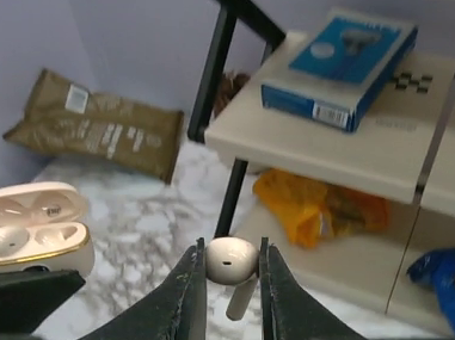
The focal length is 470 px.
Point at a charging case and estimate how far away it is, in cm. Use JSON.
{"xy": [48, 209], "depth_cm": 23.6}
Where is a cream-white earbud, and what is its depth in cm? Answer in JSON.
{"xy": [5, 241], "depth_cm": 22.1}
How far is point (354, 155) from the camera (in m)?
0.472
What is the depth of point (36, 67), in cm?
82.7
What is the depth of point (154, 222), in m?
0.743
